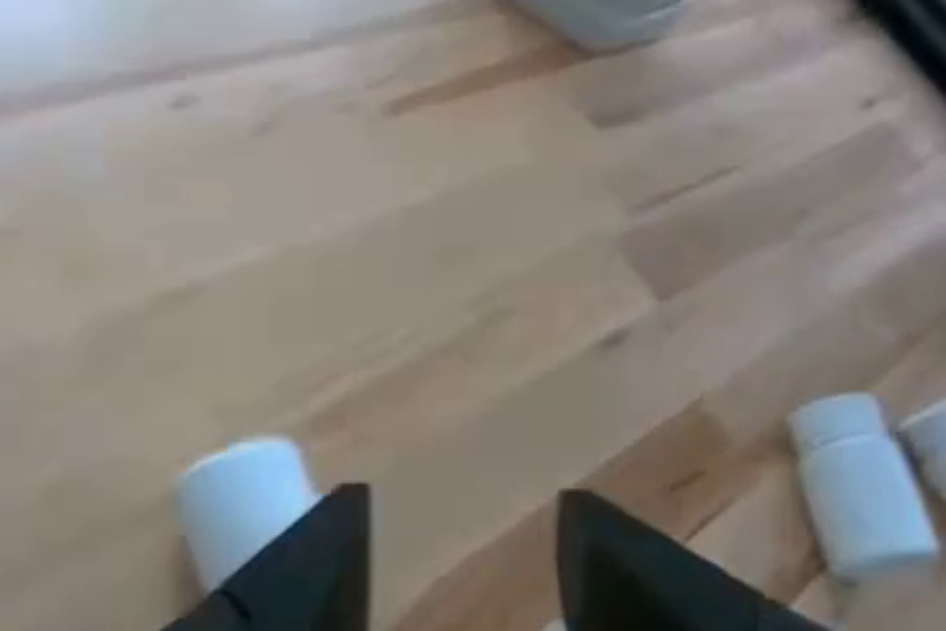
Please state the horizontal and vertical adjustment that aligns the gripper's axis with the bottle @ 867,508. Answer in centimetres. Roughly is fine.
You'd move 18 cm to the right and 10 cm down.
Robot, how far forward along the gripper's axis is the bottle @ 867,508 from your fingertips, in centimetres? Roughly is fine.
Approx. 20 cm.
